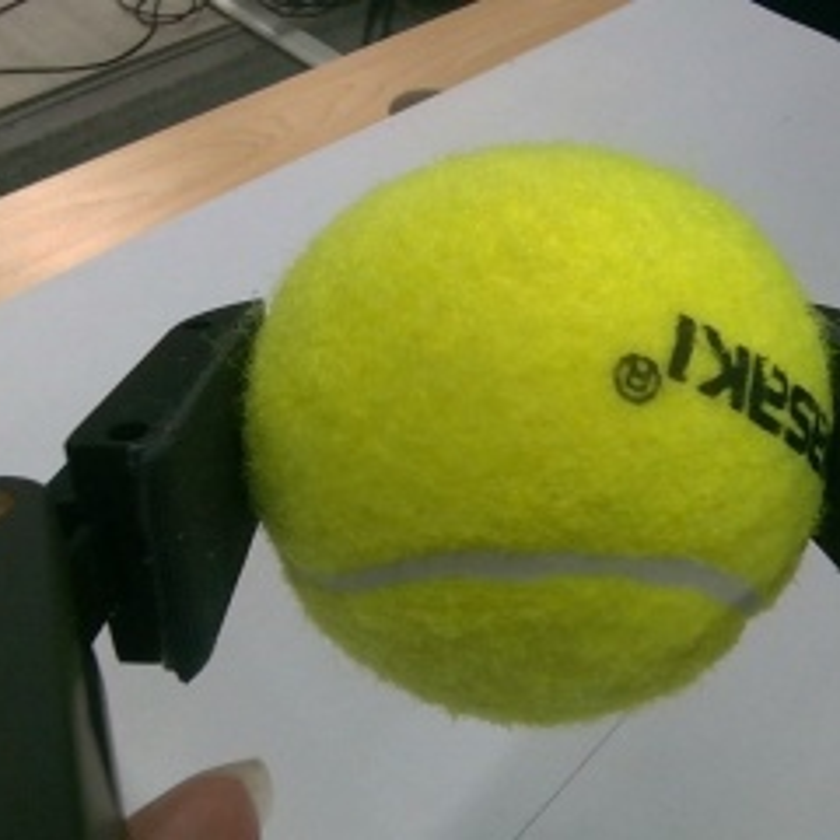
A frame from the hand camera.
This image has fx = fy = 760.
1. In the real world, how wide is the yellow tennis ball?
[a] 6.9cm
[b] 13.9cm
[a]
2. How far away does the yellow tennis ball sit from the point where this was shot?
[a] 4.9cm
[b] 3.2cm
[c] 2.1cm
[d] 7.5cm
[d]
